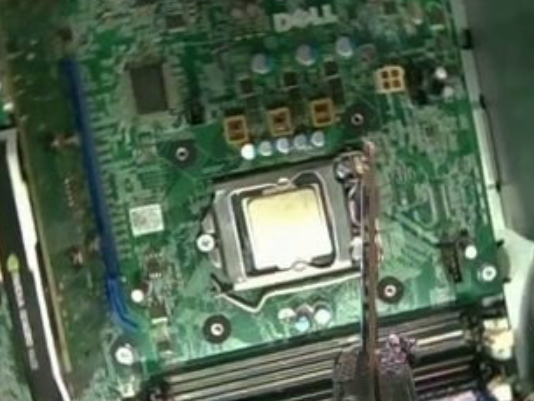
> Can you estimate how wide the CPU socket located at x=279, y=223 actually is? Round it.
~6 centimeters
> If I'm looking through this camera, how far away is the CPU socket located at x=279, y=223? Round it.
~29 centimeters
> What is the distance between the camera and the motherboard located at x=118, y=174? Round it.
~29 centimeters
